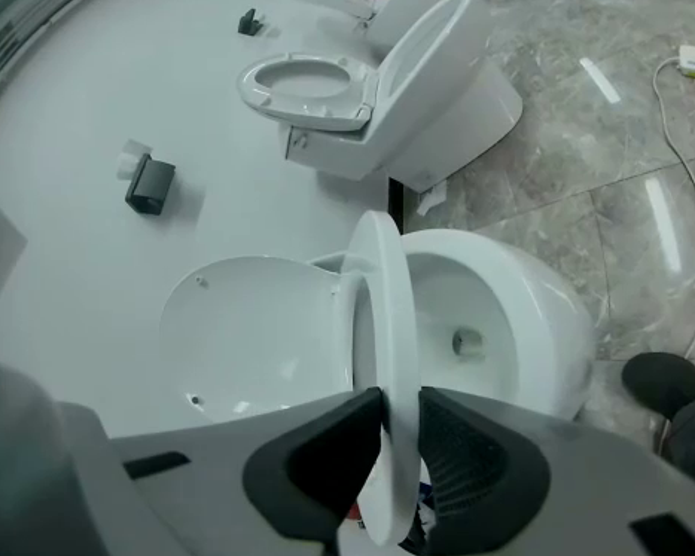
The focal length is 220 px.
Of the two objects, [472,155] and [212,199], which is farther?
[212,199]

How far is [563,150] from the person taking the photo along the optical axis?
37.4 centimetres

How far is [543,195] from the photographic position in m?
0.434

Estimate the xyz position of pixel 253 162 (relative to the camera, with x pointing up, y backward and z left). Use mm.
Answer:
(468, -876, 401)

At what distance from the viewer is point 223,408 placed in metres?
0.427

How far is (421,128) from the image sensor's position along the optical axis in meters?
0.617

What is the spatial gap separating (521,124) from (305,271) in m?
0.794

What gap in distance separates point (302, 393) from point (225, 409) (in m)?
0.172

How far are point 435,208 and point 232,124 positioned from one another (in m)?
0.956

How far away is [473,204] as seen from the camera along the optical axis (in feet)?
2.223

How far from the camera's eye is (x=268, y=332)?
0.487m

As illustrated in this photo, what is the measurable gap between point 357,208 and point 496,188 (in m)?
0.610

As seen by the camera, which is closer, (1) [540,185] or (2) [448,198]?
(1) [540,185]

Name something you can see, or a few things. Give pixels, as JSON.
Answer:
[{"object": "bowl", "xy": [517, 320]}, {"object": "toilet seat", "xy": [375, 356]}]

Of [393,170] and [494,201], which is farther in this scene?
[393,170]

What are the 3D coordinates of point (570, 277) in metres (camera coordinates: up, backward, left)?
(0.006, -0.358, -0.513)

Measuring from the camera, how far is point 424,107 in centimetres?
51.4

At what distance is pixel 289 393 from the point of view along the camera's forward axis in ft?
1.498
